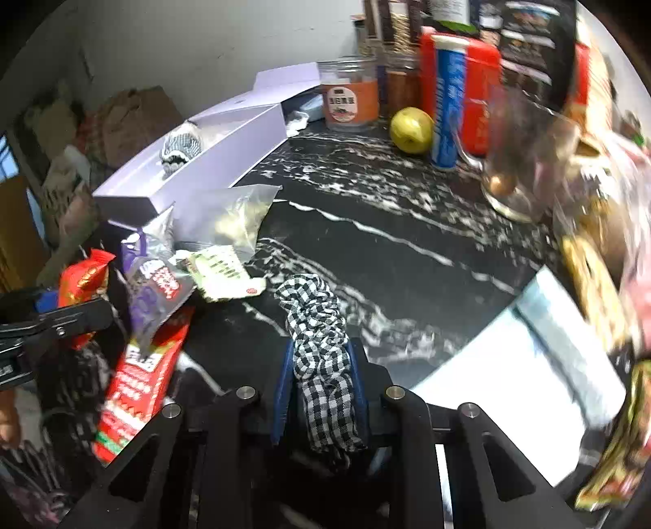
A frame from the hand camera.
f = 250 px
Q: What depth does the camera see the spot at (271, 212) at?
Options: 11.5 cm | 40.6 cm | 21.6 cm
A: 21.6 cm
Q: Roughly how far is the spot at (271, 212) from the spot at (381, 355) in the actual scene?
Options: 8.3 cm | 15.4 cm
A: 15.4 cm
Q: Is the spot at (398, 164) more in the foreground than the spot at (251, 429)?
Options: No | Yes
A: No
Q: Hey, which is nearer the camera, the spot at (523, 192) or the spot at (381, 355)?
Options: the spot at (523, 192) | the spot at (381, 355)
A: the spot at (381, 355)
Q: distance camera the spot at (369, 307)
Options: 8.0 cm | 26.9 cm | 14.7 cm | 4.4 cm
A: 14.7 cm
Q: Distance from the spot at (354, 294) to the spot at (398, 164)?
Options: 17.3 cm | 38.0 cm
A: 17.3 cm
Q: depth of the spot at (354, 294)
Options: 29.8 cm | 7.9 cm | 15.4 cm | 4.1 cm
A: 15.4 cm
